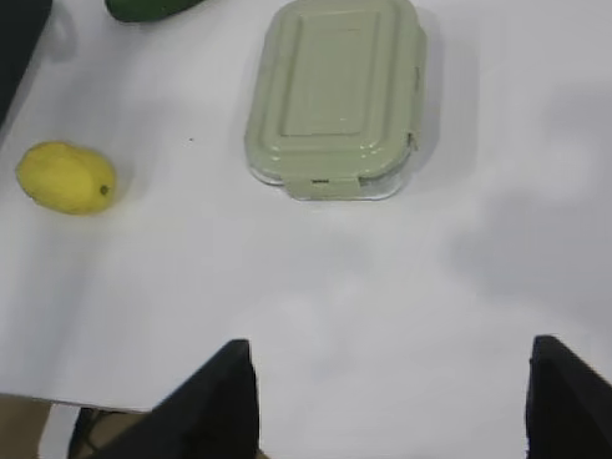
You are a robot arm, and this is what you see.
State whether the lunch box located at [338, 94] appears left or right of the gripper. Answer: left
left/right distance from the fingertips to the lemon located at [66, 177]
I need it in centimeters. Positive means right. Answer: -20.4
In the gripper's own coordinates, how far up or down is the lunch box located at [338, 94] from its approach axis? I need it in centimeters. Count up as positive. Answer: 0.7
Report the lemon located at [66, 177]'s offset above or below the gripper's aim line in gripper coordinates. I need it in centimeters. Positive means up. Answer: -4.9
